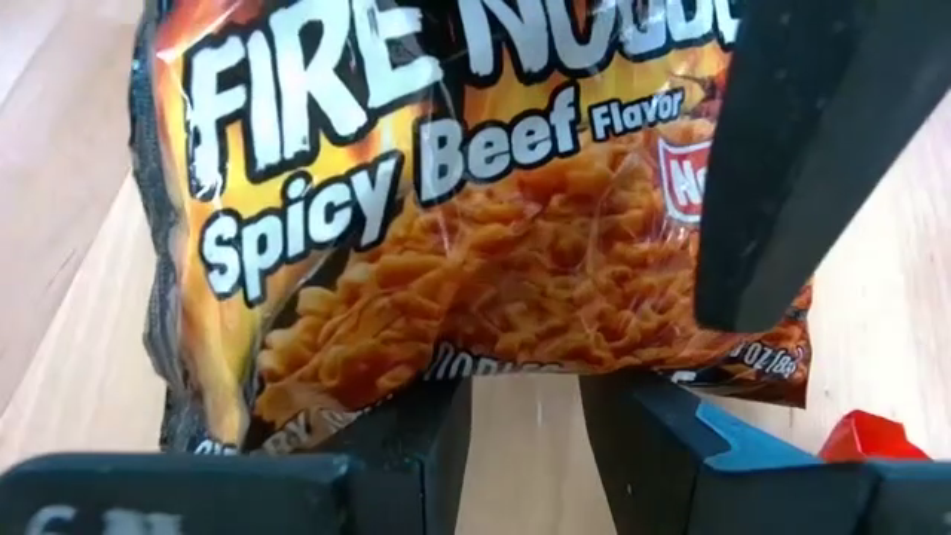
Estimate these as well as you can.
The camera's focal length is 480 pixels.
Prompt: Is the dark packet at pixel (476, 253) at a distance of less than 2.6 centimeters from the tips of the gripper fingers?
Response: no

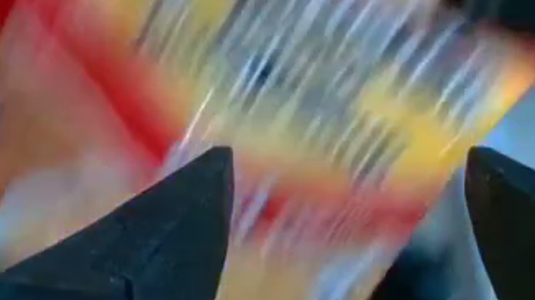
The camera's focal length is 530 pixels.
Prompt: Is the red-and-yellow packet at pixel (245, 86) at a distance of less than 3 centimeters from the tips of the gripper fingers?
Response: no

